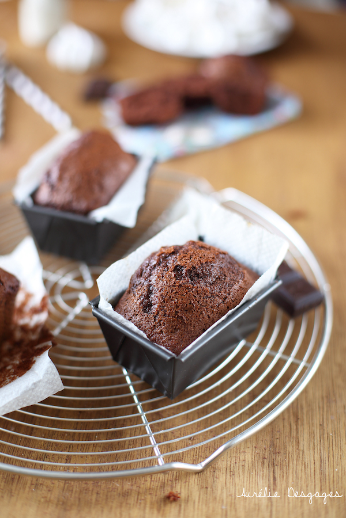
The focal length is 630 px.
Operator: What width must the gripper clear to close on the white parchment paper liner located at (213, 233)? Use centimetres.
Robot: 7 cm.
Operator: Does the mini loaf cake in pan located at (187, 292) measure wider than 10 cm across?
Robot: No.
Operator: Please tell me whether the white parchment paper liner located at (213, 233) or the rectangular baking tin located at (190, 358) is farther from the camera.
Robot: The white parchment paper liner.
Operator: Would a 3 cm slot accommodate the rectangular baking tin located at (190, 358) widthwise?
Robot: No.
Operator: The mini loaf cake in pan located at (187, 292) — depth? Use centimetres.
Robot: 30 cm.
